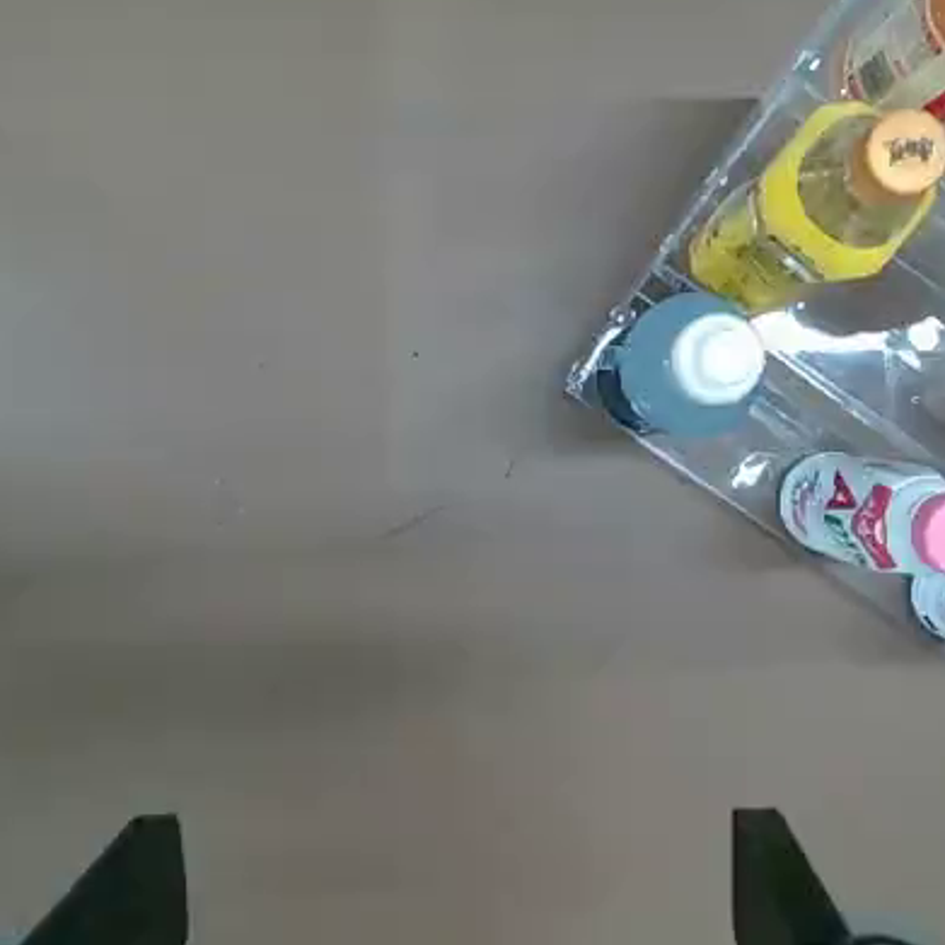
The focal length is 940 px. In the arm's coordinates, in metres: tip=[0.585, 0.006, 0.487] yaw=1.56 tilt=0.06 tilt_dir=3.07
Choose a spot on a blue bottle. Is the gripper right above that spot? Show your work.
Blue bottle: pixel (677, 375)
Spot straight below the gripper: (505, 531)
Offset right in the image ≈ 0.079 m
Offset up in the image ≈ 0.090 m
Image right, in the arm's axes = (cos(yaw), sin(yaw)) = (cos(1.56), sin(1.56)) = (0.011, 1.000)
Image up, in the arm's axes = (-sin(yaw), cos(yaw)) = (-1.000, 0.011)
Move = offset right × image right + offset up × image up = 0.079 × (0.011, 1.000) + 0.090 × (-1.000, 0.011) = (-0.089, 0.080) m
Goal = tip + move = (0.585, 0.006) + (-0.089, 0.080) = (0.496, 0.086) m
Length of the move = √((-0.089)² + 0.080²) = 0.120 m
Lined up (within 0.02 m)? 0.120 ≥ 0.02, so no
